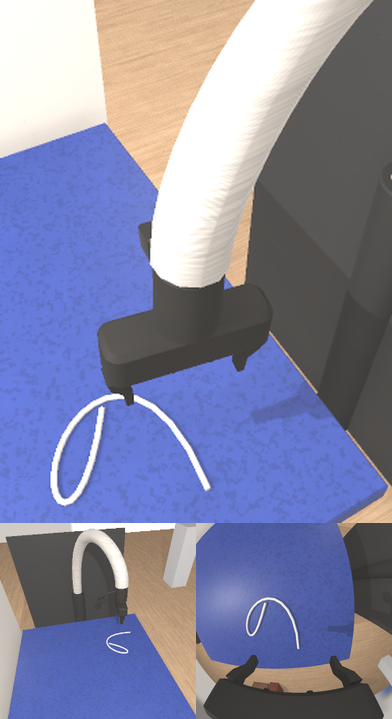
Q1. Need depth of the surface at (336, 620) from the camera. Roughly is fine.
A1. 20 centimetres

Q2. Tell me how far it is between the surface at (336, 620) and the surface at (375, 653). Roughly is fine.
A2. 157 centimetres

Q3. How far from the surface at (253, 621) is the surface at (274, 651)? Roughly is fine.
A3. 11 centimetres

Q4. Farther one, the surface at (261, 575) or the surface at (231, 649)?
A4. the surface at (231, 649)

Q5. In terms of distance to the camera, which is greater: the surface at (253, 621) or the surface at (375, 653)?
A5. the surface at (375, 653)

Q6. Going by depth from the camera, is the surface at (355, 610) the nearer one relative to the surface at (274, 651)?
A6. no

